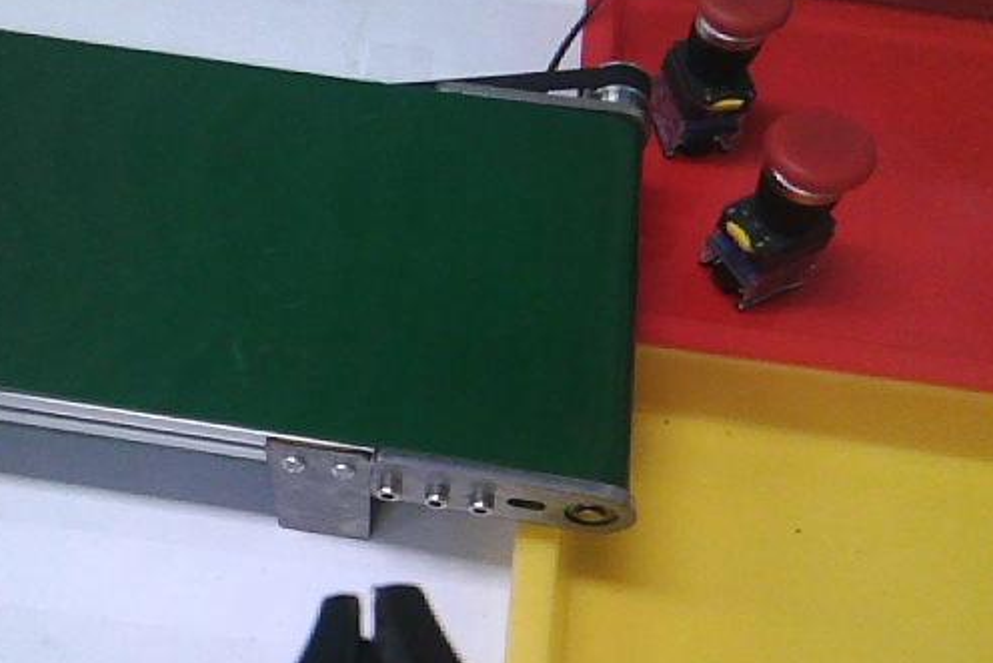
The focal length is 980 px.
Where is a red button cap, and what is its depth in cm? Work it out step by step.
Position in the image: (821, 151)
Opposite edges: (769, 126), (868, 176)
Apparent size = sqrt((868 - 769)^2 + (176 - 126)^2) = 111 px
True size: about 3.7 cm
Distance from the camera = focal length * true size / apparent size = 980 * 3.7 / 111 = 32.7 cm
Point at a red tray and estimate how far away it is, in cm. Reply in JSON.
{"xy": [905, 301], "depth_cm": 41.0}
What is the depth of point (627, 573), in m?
0.35
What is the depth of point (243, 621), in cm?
34.6
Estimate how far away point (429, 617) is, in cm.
10.5
